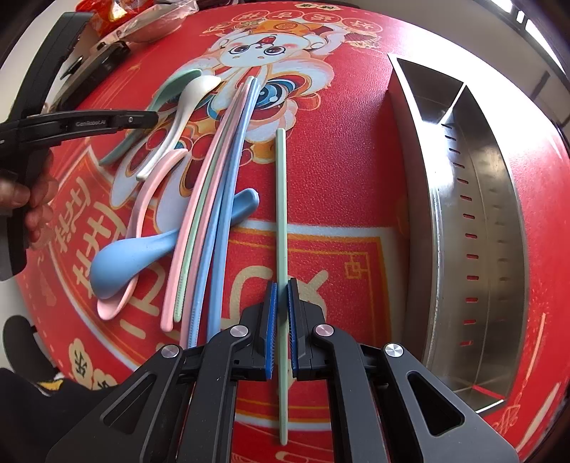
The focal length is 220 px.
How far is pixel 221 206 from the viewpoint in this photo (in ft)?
0.436

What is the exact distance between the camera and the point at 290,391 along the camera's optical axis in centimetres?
11.0

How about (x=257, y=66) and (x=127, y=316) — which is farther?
(x=257, y=66)

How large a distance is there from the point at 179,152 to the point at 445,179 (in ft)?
0.696

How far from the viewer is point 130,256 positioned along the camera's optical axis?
0.118 metres

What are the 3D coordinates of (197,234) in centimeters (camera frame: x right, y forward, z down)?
(-5.1, 12.8, -0.1)

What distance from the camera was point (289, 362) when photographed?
11.6 centimetres

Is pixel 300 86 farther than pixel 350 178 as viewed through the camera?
Yes

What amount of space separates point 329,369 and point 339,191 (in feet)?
0.362

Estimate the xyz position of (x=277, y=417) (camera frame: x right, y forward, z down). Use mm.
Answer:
(-2, 106, 115)

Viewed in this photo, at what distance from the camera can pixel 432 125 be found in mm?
150

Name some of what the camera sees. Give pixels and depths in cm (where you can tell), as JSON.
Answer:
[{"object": "blue spoon", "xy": [132, 260], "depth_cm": 11.9}, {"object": "grainy red printed mat", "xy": [338, 171], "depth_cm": 14.6}, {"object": "steel divided holder", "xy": [474, 220]}, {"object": "single green chopstick", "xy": [281, 199], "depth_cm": 14.1}]

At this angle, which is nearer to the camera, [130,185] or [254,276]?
[254,276]

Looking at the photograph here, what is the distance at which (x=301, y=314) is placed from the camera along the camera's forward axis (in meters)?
0.088

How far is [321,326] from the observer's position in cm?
7.8

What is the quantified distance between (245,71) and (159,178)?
0.516ft

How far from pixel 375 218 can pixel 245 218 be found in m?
0.085

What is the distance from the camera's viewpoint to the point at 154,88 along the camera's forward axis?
21.1 centimetres
